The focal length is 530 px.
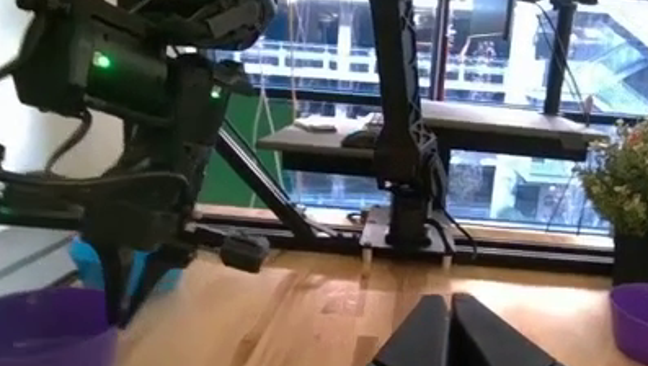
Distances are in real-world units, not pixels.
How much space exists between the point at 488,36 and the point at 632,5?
8.501ft

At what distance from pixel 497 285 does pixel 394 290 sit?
0.137 meters

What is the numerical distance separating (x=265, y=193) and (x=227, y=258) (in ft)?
1.046

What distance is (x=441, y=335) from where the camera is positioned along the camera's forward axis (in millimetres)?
79

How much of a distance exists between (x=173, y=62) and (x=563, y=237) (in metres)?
0.636

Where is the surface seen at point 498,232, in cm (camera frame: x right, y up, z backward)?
(27.9, -7.9, -80.6)

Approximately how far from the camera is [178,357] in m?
0.463

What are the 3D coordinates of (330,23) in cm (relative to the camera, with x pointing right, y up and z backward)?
(5.8, 99.9, -343.7)

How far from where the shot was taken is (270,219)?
793mm

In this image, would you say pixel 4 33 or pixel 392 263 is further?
pixel 4 33

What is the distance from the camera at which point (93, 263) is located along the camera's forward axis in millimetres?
562

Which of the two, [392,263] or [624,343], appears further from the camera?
[392,263]

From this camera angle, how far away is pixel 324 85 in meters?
3.514

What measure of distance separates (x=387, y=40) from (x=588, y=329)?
15.35 inches

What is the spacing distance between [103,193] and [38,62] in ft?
0.285

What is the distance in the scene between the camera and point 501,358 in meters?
0.069

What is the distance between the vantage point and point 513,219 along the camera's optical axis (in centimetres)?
326.5

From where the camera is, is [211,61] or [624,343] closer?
[211,61]

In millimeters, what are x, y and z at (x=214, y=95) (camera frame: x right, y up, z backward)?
(-78, 64, -411)

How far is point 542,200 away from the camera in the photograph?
126.04 inches

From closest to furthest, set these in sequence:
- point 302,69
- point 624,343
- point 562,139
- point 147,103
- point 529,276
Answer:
point 147,103 < point 624,343 < point 529,276 < point 562,139 < point 302,69

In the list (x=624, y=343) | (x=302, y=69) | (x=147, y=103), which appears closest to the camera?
(x=147, y=103)

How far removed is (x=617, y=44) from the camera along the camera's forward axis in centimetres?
319.9
